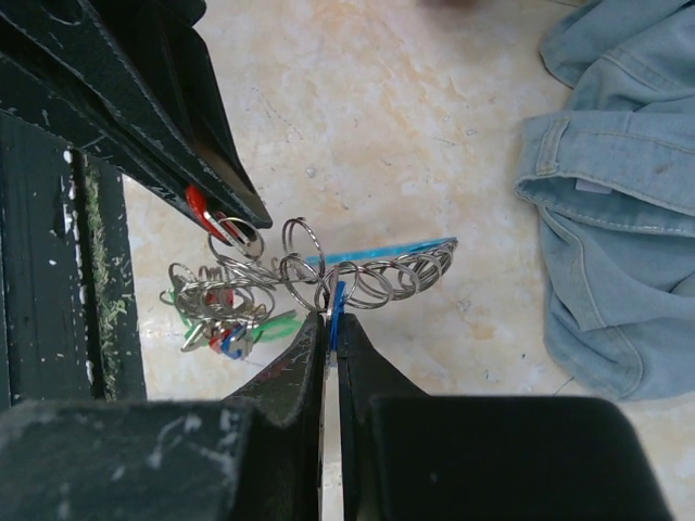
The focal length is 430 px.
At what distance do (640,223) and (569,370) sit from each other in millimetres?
125

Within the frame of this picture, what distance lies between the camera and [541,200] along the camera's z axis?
1.097 ft

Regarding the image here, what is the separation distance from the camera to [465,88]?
38.5 centimetres

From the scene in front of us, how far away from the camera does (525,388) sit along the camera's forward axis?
0.34 meters

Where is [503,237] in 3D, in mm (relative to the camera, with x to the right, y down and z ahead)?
(133, -23, 361)

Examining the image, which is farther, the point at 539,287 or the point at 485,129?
the point at 485,129

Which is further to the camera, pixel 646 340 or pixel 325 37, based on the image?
pixel 325 37

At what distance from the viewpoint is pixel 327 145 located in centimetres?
37.5

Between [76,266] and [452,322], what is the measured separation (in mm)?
318

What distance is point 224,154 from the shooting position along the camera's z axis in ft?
0.49

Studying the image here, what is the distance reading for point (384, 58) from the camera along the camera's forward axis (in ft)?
1.28

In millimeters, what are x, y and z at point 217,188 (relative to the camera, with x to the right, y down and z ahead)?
(-40, -24, 132)

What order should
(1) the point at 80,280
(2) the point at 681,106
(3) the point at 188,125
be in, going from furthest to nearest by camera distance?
(1) the point at 80,280, (2) the point at 681,106, (3) the point at 188,125

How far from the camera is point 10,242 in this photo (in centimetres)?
35.6

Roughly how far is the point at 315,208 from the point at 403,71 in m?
0.15

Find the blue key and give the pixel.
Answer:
(338,296)

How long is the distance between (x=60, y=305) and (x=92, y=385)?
7.2 centimetres

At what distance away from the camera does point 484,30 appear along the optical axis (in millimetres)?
395
